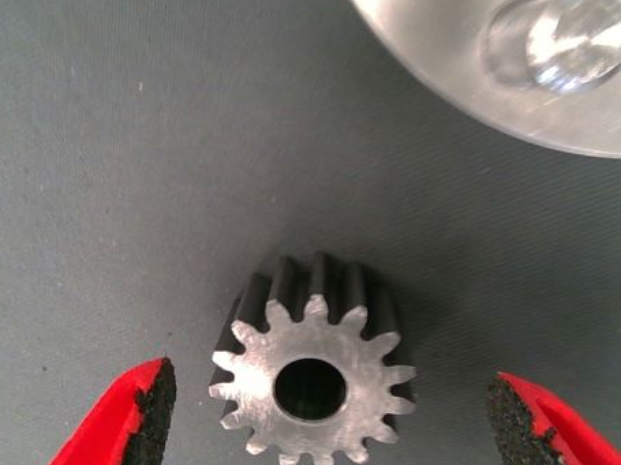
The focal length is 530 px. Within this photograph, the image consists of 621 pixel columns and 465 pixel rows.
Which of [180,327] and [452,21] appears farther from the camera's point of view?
[180,327]

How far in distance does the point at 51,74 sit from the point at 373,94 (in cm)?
6.8

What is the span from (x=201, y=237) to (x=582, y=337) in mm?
91

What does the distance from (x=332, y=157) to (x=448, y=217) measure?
29 mm

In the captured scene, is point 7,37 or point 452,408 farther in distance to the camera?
point 452,408

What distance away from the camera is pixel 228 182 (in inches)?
4.59

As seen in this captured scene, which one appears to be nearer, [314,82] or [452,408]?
[314,82]

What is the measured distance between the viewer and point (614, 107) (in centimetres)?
10.3

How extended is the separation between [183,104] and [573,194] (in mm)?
85

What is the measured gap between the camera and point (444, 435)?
0.442ft

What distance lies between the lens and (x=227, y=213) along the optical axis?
11.9cm

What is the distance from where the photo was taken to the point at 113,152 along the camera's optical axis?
11.6cm

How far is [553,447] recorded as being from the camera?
77 mm

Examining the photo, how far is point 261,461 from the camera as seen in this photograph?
0.14m

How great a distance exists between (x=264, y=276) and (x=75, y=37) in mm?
65

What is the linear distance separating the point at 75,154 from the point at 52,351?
52mm

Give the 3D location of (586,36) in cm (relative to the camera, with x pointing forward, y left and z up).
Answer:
(7.7, -3.9, 2.7)

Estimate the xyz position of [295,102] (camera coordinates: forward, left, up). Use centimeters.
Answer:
(11.1, 0.3, 2.7)

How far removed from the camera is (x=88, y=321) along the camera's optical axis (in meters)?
0.13

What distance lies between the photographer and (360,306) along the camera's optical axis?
98 mm

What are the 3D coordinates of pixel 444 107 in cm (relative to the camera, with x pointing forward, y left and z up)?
(11.0, -2.7, 2.5)
